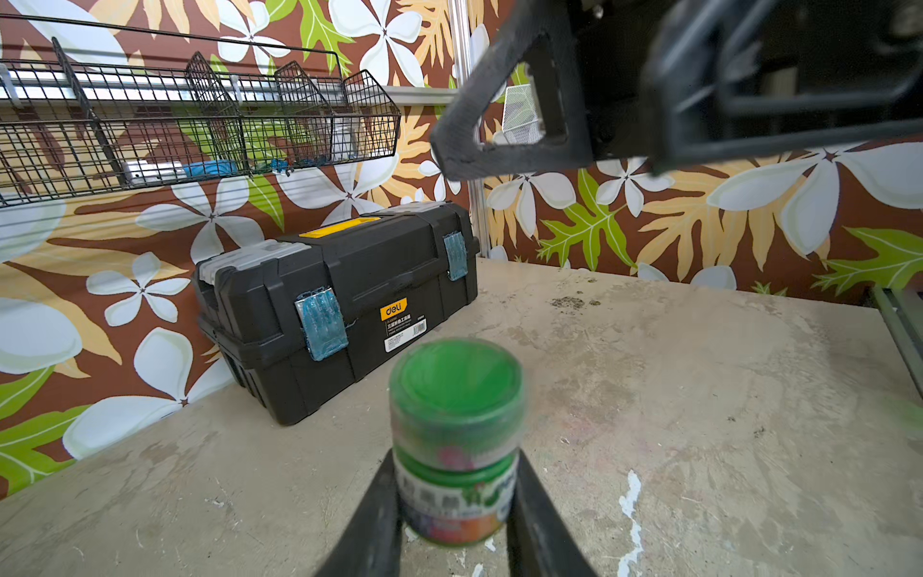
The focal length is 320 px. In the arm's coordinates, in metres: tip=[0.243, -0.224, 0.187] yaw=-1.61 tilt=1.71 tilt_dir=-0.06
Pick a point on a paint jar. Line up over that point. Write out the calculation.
Paint jar: pixel (456, 379)
Spot straight below the gripper: (459, 467)
Gap right in the image ≈ 0.004 m
Gap up in the image ≈ -0.010 m (measured in the arm's xy plane; from this camera angle, the point appears above the landing spot)
Image right, in the arm's axes = (cos(yaw), sin(yaw)) = (cos(-1.61), sin(-1.61)) = (-0.039, -0.999)
Image up, in the arm's axes = (-sin(yaw), cos(yaw)) = (0.999, -0.039)
Move = gap right × image right + gap up × image up = 0.004 × (-0.039, -0.999) + (-0.010) × (0.999, -0.039) = (-0.010, -0.004) m
New position = tip + move = (0.243, -0.224) + (-0.010, -0.004) = (0.233, -0.228) m
Length of the move = √((-0.010)² + (-0.004)²) = 0.011 m
Lined up already (within 0.02 m)? 0.011 < 0.02, so yes
